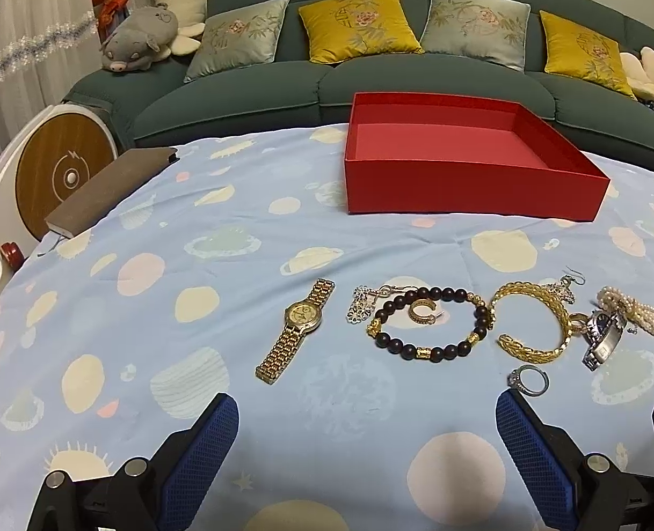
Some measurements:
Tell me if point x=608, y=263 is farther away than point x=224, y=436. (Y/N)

Y

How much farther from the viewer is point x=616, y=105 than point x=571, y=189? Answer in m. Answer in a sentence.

The front-to-back separation from point x=571, y=189 back to point x=616, y=105 is 0.467 m.

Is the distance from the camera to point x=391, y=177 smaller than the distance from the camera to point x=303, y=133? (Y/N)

Y

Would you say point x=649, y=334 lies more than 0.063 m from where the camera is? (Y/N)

Y

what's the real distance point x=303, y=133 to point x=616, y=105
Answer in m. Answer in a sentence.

The direct distance between point x=303, y=133 and point x=616, y=105 works out to 1.064 m.

